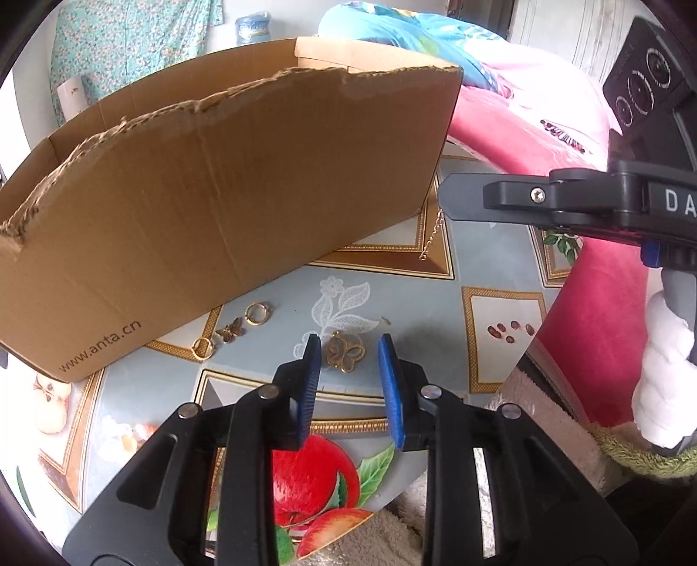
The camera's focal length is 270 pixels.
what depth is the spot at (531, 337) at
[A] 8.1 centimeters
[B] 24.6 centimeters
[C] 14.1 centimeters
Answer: C
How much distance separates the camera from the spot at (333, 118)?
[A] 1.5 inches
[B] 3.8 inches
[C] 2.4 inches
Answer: B
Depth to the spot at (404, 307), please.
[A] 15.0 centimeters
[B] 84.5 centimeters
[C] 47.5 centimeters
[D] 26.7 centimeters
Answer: A
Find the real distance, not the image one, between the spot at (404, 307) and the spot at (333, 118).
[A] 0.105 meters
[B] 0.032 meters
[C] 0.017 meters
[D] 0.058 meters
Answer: A
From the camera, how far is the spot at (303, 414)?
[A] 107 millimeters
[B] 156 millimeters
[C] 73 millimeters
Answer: C
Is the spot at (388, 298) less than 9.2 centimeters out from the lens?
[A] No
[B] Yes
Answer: A
